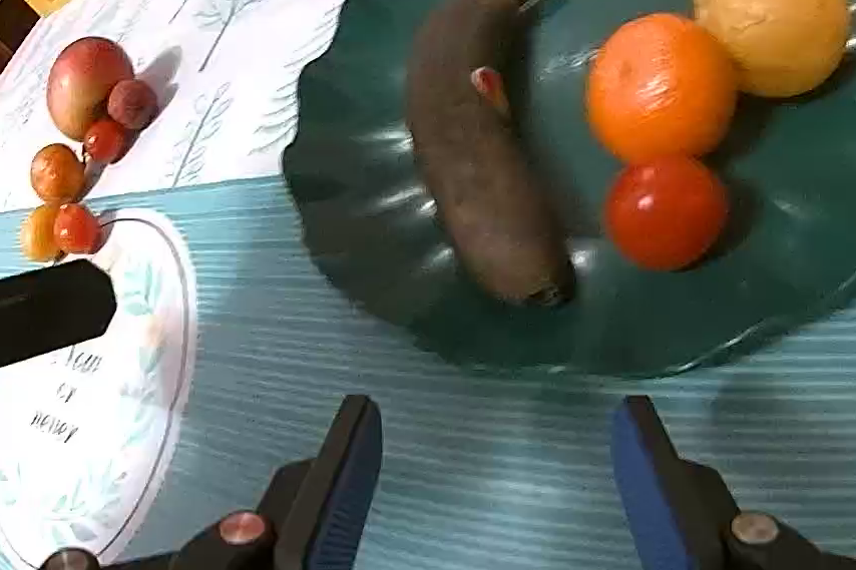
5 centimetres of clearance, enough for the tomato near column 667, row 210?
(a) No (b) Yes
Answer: (b)
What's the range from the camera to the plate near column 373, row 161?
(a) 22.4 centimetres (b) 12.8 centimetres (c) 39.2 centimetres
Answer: (a)
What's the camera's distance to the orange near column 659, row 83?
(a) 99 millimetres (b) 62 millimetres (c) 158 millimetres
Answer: (c)
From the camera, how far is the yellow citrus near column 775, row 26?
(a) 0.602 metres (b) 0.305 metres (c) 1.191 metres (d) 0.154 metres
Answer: (d)
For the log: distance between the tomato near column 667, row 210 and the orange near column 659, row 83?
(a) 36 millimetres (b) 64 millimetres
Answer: (a)
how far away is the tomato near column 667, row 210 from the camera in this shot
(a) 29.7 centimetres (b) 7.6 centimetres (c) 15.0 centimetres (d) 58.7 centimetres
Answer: (c)
